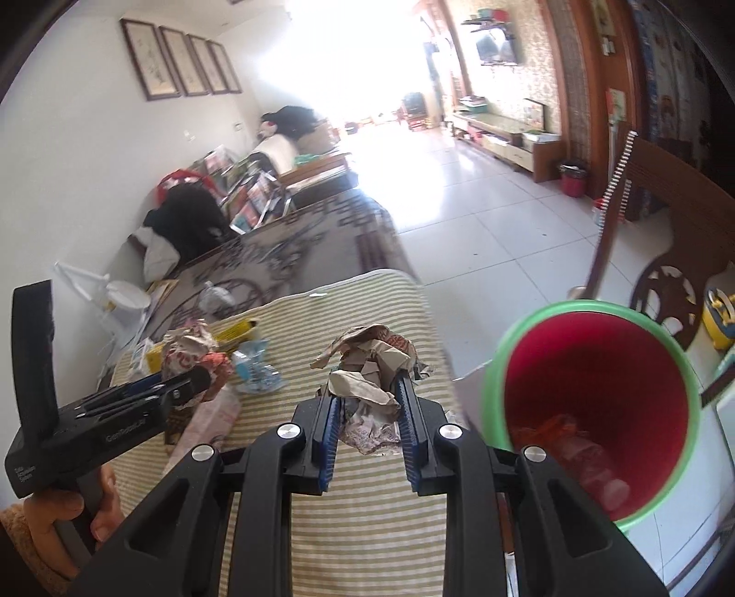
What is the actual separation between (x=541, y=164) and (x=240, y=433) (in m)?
2.693

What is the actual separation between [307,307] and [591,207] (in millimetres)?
2259

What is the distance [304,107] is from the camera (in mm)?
2926

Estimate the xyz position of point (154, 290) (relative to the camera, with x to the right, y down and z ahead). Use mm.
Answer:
(-722, -64, 758)

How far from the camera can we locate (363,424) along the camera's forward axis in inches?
4.22

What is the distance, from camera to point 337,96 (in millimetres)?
3934

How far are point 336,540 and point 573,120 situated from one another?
2719mm

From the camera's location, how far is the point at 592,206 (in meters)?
1.564

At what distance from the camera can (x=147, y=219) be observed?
820 mm

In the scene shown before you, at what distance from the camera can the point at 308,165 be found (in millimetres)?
1972

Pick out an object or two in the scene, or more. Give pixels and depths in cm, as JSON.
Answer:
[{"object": "smaller paper ball", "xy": [372, 368], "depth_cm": 12.5}, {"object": "bin", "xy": [597, 413], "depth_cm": 28.8}]

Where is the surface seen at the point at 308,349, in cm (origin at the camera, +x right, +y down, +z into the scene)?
(-8.4, 5.6, 39.3)

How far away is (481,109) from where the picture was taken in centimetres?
270.8

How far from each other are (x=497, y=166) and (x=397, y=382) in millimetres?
3030

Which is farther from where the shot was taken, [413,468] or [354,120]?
[354,120]

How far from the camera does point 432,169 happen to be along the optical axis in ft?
8.810

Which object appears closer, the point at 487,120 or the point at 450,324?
the point at 450,324

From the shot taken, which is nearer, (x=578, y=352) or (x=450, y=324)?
(x=578, y=352)
